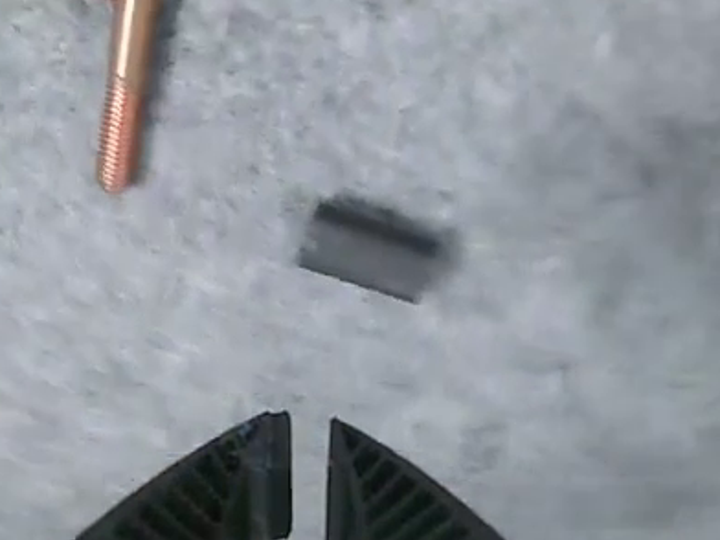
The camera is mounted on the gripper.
**Calculate the distance from the lone black sleeve at x=375, y=248 to the point at x=568, y=193.**
~5.6 centimetres

**Distance of the point at x=151, y=456 from the lens?**
~24.5 centimetres

**Which is the closer of the two, the point at x=386, y=430 or the lone black sleeve at x=375, y=248?**
the lone black sleeve at x=375, y=248

**Guess how far the point at x=568, y=193 is from the lens.**
~22.5 centimetres

